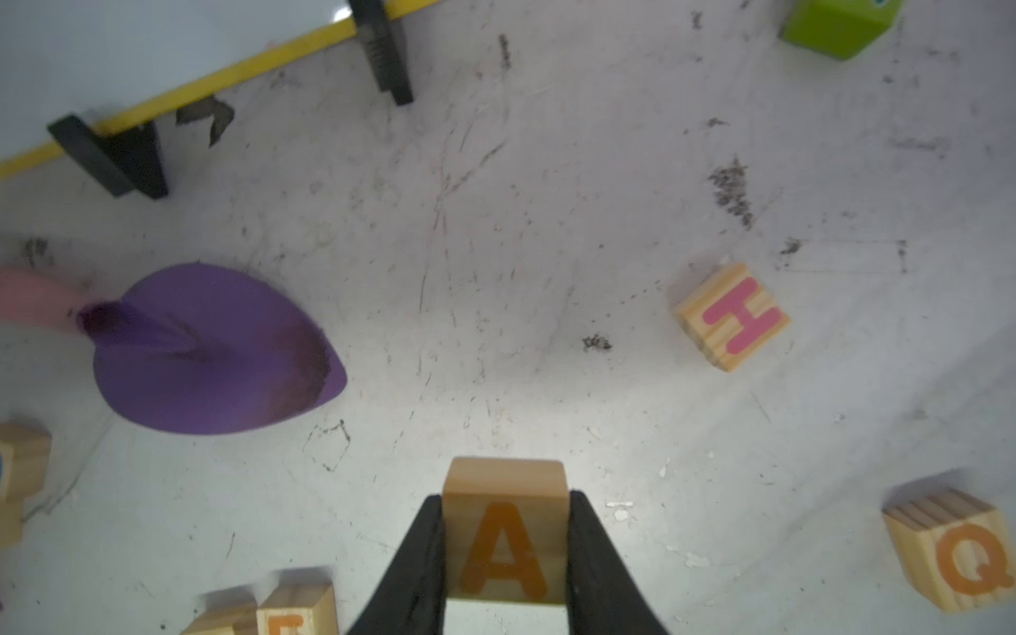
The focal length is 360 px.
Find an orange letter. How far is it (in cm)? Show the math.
Position in the image: (502, 519)
Edge pixels: (504, 579), (512, 504)
Size in the image = sqrt((512 - 504)**2 + (579 - 504)**2) = 75 px
Actual size ~ 1.7 cm
Depth = focal length * actual size / size in the image = 360 * 1.7 / 75 = 8.2 cm
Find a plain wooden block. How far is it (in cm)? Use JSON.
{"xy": [728, 316], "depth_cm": 13.9}
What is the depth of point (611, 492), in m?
0.160
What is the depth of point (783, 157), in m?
0.151
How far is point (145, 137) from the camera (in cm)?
18.0
